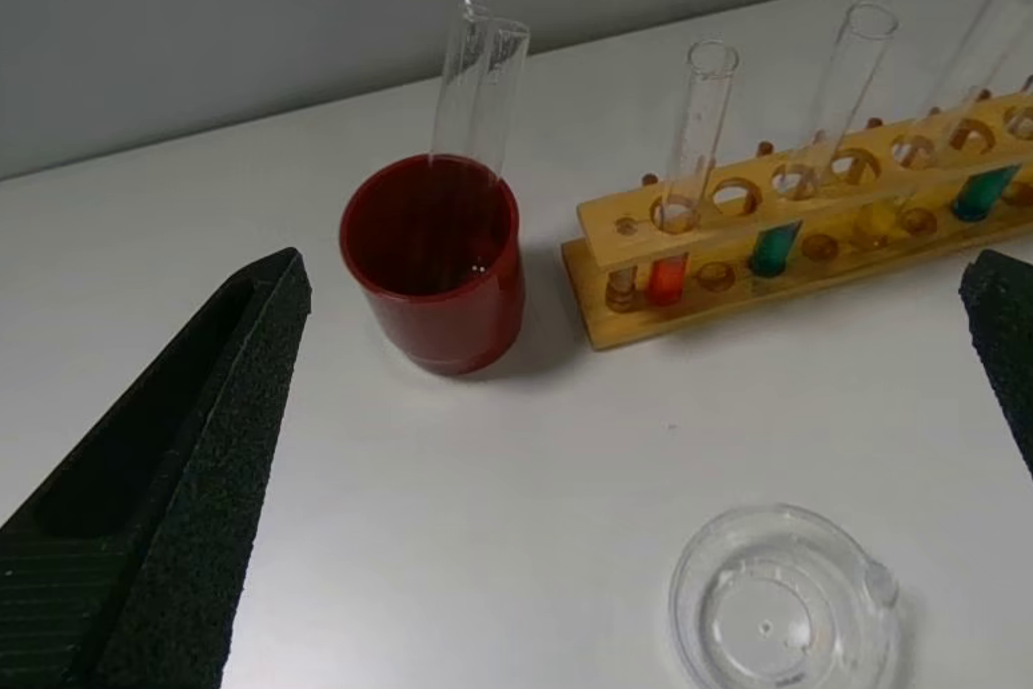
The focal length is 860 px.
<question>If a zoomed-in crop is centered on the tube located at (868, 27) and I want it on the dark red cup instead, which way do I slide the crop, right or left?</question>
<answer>Left.</answer>
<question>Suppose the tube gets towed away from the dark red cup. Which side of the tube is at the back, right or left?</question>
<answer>Left.</answer>
